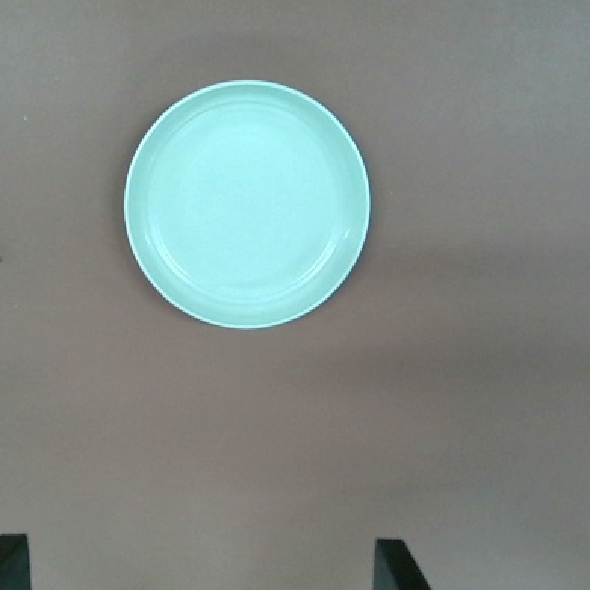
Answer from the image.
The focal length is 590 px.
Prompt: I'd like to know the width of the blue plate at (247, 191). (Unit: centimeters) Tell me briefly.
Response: The width of the blue plate at (247, 191) is 19.7 centimeters.

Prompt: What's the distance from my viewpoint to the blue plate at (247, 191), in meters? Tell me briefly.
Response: The z-distance from the camera to the blue plate at (247, 191) is 0.487 meters.

